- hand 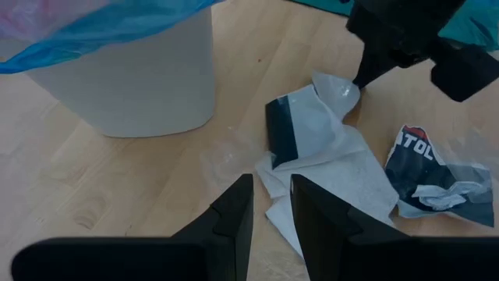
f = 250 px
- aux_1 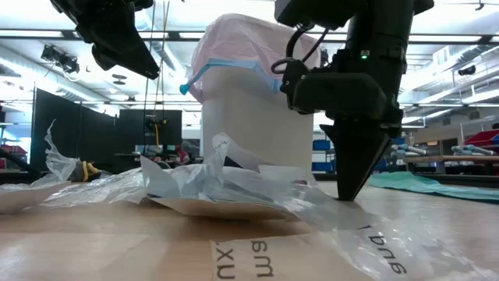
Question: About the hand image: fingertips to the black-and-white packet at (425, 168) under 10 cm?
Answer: No.

